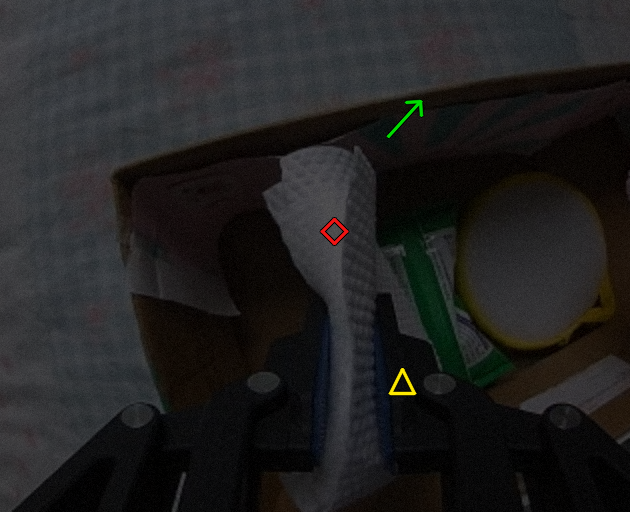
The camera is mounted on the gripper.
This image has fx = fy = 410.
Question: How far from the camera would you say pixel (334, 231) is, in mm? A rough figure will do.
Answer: 113

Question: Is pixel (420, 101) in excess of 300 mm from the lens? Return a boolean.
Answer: False

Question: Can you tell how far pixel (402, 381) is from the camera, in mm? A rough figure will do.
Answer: 80

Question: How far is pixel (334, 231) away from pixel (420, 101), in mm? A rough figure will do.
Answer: 70

